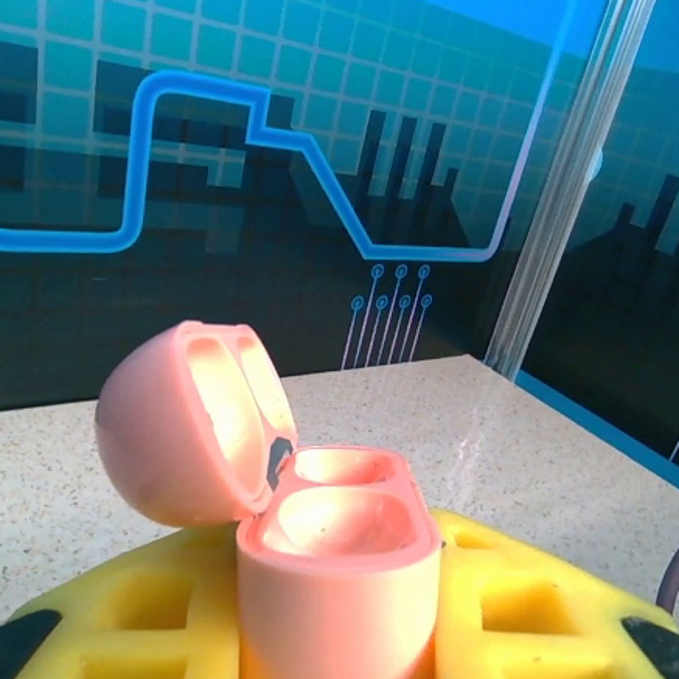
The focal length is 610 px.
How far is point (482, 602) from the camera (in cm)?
6.7
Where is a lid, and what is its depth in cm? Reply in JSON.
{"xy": [193, 414], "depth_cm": 6.2}
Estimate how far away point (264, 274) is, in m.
0.611
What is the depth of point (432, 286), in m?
0.758
